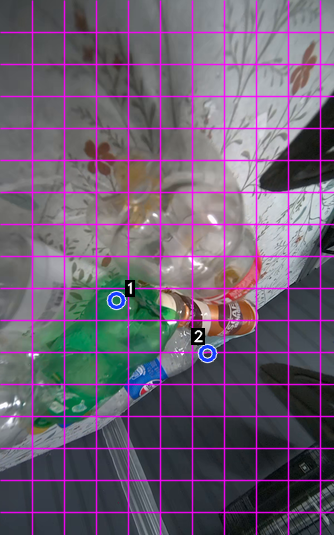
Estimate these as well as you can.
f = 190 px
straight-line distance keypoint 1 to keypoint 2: 57.7cm
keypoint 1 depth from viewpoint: 11.3cm
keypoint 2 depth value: 61.3cm
